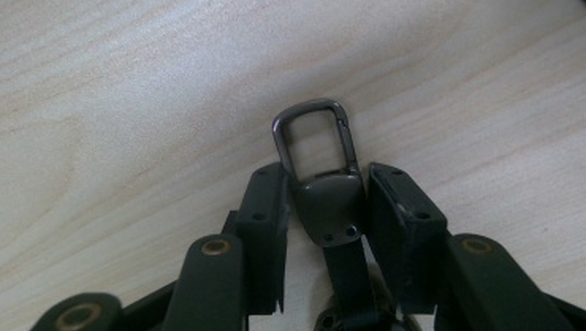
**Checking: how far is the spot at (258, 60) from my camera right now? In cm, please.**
Approx. 9.5cm.

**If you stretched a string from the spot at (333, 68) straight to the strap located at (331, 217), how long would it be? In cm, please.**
Approx. 4.1cm.

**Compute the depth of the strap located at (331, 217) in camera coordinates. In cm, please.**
Approx. 8.7cm.

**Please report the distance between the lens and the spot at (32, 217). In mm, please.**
Approx. 109mm.

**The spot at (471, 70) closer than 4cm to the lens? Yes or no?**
No.

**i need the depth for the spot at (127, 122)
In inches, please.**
Approx. 3.9in.

